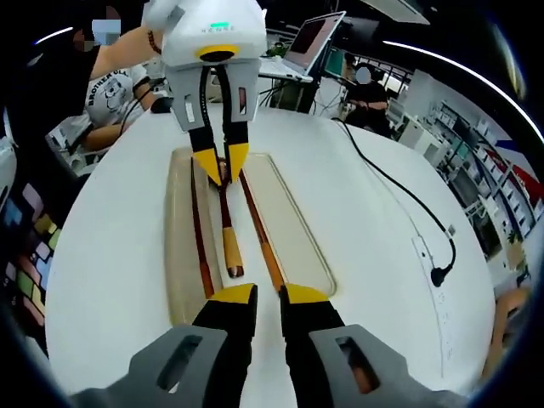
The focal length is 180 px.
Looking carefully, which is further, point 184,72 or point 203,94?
point 203,94

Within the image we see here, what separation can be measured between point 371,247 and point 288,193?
140mm

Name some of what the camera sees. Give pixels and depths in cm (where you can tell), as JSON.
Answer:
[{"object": "wooden spoon", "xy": [228, 229], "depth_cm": 18.7}, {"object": "plug", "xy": [434, 272]}, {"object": "beige two-compartment cutlery case", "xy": [289, 221], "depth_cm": 21.6}, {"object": "laptop", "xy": [314, 38]}]

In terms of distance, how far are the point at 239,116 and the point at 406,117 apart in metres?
3.50

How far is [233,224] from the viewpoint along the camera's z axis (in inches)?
7.74

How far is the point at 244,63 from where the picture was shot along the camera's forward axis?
0.12m

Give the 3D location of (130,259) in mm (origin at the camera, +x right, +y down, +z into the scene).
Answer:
(-146, 59, 138)

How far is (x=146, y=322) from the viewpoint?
0.10 m

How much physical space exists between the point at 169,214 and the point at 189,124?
4.17 inches

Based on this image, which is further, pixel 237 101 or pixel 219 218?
pixel 219 218

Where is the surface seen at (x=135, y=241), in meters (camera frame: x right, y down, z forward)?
(-0.147, 0.042, 0.152)

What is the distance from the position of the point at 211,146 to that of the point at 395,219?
1.028 ft

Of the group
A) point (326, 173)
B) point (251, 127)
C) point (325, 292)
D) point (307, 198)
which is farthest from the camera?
point (251, 127)

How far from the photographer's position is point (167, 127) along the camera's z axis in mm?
311

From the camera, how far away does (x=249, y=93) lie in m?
0.14

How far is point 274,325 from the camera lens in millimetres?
134

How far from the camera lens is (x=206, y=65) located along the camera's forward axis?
0.11 meters

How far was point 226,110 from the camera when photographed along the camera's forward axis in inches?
5.85
